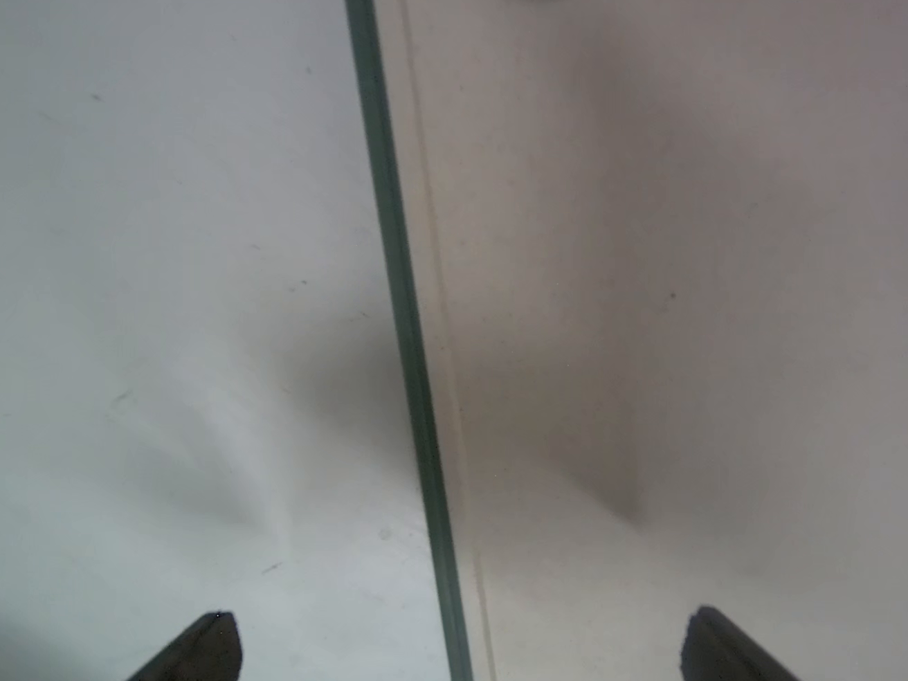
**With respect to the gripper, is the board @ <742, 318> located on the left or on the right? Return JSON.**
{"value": "right"}

